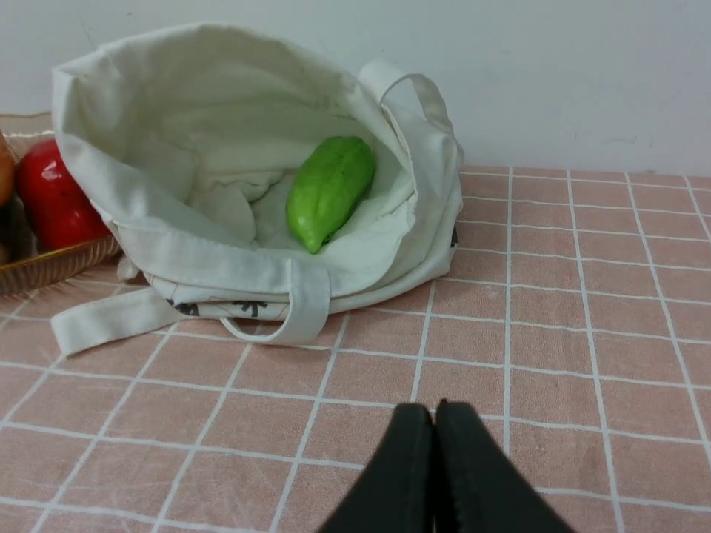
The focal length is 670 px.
(1) is the point at (x=429, y=429) more distant from the lens than the bag at (x=167, y=243)
(yes/no)
Solution: No
(2) is the point at (x=635, y=385) more distant from the lens than the point at (x=706, y=474)
(yes/no)
Solution: Yes
(3) Give the depth of the point at (x=194, y=84) relative to the camera.
Solution: About 0.392 meters
(4) At what distance from the camera does the point at (x=308, y=370) appear?
Solution: About 0.365 meters
(5) Estimate, in the real 3D scene, the distance from the bag at (x=167, y=243) to the point at (x=194, y=84).
Solution: About 0.097 meters
(6) Quick sanity check: the point at (x=364, y=347) more than 0.9 meters out from the camera? (yes/no)
Solution: No
